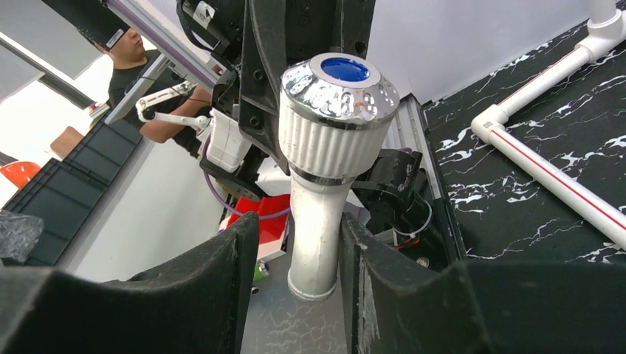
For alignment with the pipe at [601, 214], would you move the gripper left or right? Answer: right
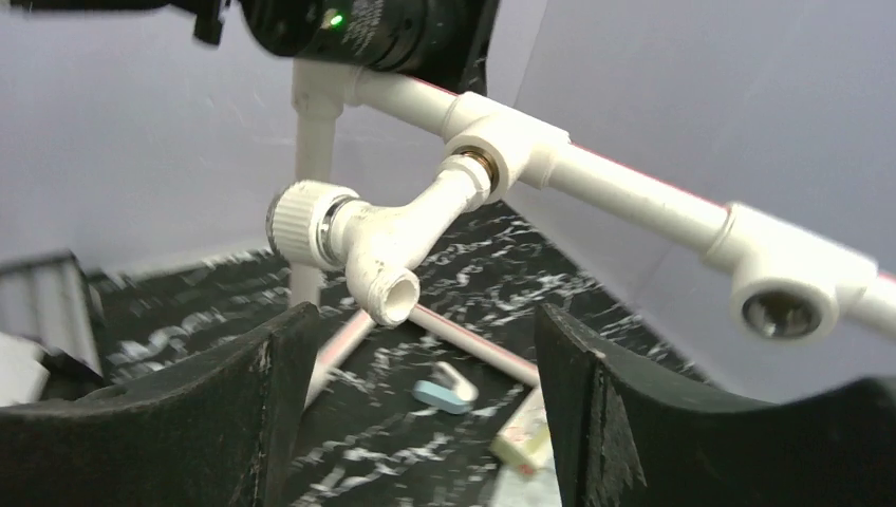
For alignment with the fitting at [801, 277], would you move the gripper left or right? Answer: right
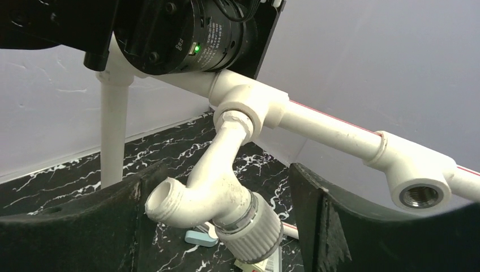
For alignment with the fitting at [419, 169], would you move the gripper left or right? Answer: right
